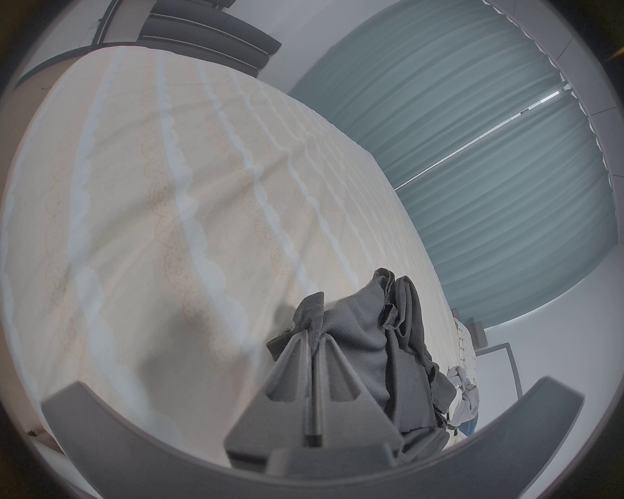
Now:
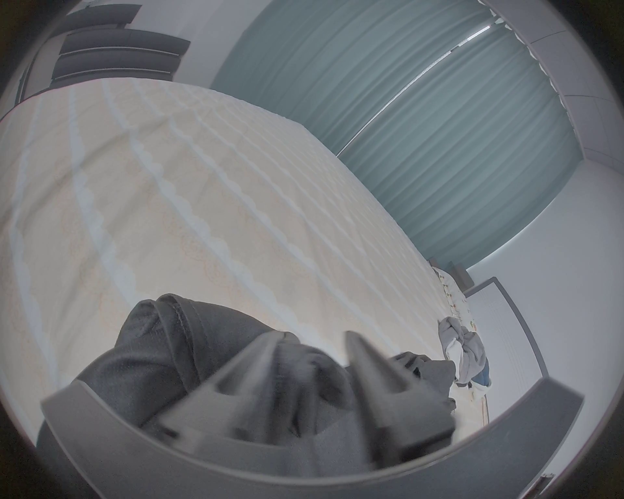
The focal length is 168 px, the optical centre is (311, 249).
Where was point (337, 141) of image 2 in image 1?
[397, 177]
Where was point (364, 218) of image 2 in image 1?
[415, 263]
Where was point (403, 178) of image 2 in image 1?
[449, 227]
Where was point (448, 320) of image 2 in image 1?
[457, 368]
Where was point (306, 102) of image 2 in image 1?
[378, 133]
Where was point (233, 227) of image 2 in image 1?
[359, 266]
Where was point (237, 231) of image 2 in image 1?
[361, 269]
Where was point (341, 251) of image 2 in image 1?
hidden
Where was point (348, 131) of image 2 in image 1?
[410, 170]
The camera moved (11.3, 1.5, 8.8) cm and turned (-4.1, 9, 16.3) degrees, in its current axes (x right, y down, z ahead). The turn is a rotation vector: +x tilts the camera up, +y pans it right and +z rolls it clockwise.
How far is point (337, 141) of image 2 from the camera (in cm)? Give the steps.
Match in image 1: (397, 177)
Lens distortion: too large to triangulate
Depth ≈ 124.1 cm
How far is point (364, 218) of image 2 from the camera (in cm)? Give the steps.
Match in image 1: (415, 263)
Lens distortion: too large to triangulate
Depth ≈ 51.9 cm
